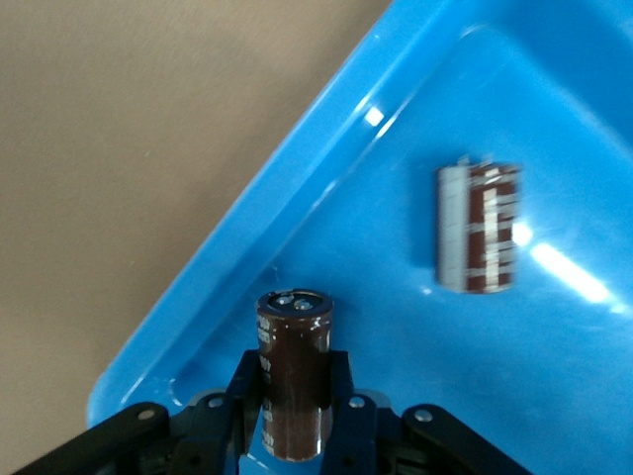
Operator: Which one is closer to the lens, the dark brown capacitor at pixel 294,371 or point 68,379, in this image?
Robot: the dark brown capacitor at pixel 294,371
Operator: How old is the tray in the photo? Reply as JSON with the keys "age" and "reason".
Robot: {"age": null, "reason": "The photo can't show how old the tray is."}
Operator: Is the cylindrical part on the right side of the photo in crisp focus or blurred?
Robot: It looks blurred, with its markings smeared.
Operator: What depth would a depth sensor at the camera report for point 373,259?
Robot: 166 mm
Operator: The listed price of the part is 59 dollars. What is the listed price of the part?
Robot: The listed price of the part is 59 dollars.
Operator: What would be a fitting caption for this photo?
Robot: A black gripper closes around a brown cylindrical component in a tray while another lies nearby.
